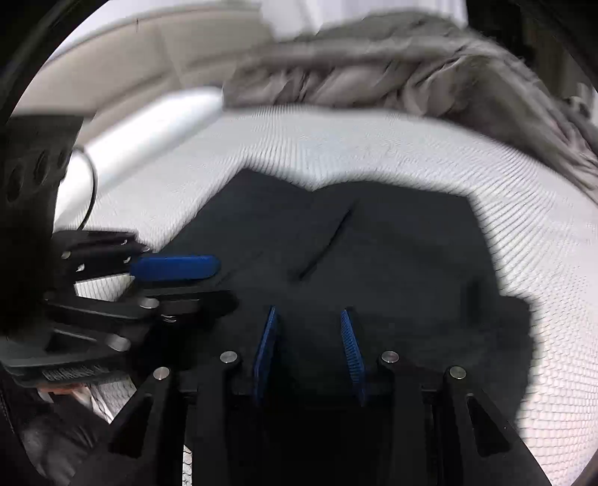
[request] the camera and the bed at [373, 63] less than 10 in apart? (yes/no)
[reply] no
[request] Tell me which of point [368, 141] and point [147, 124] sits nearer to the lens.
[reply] point [368, 141]
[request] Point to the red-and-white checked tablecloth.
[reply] can't see any red-and-white checked tablecloth
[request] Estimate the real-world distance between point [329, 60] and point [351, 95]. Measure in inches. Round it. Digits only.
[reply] 4
